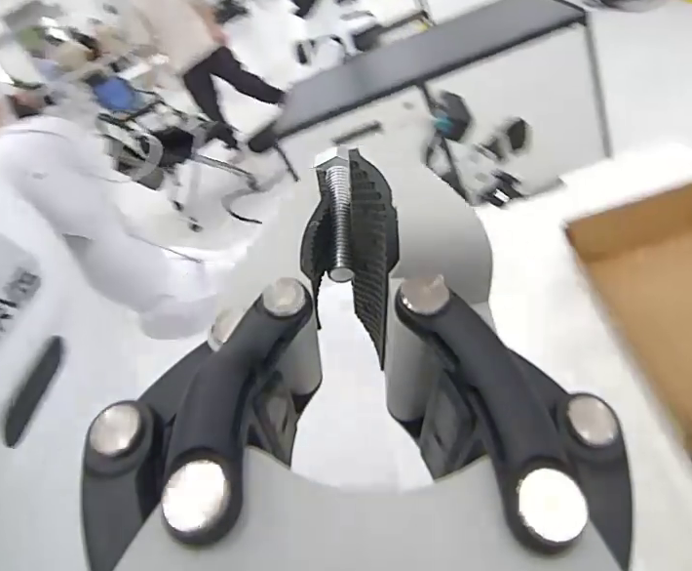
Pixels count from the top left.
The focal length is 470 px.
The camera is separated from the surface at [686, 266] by fifty-eight centimetres.
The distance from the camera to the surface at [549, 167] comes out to one hundred seven centimetres.
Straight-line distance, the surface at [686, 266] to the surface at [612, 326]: fourteen centimetres.
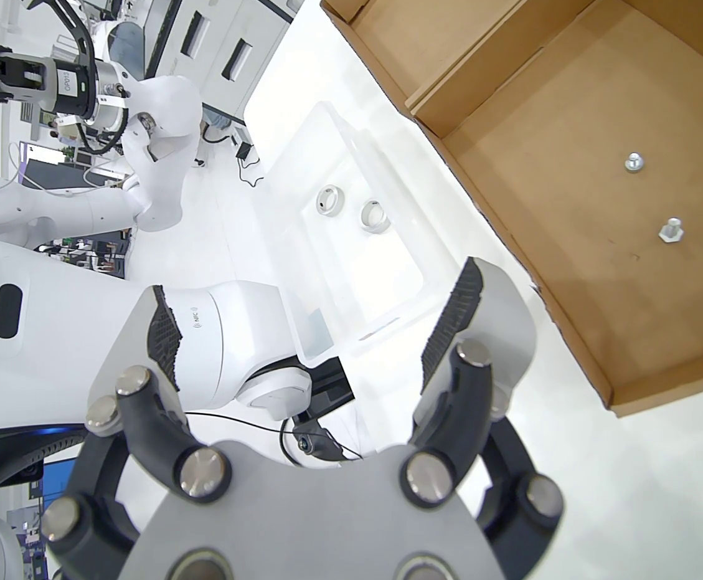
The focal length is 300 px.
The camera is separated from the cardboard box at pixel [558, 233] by twenty-nine centimetres.
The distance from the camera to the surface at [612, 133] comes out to twenty-six centimetres.
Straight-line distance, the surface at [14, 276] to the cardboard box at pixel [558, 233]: fifty-nine centimetres.
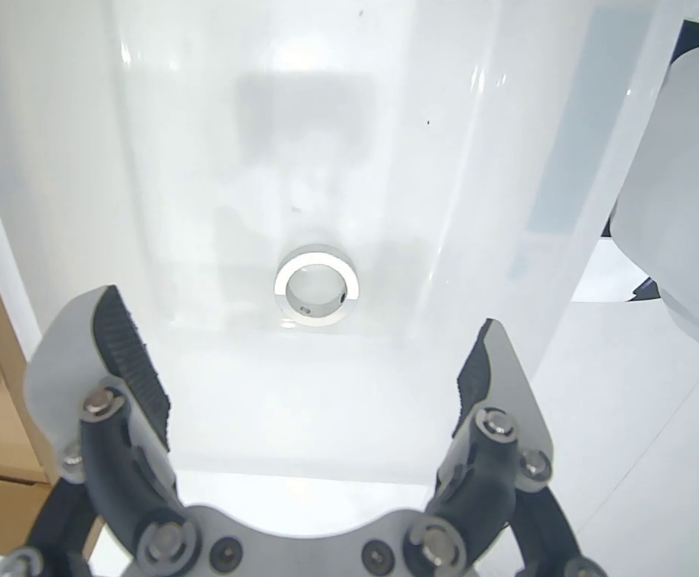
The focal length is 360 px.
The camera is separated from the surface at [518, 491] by eight centimetres.
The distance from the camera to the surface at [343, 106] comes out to eighteen centimetres.
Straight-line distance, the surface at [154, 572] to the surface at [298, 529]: thirty-four centimetres.
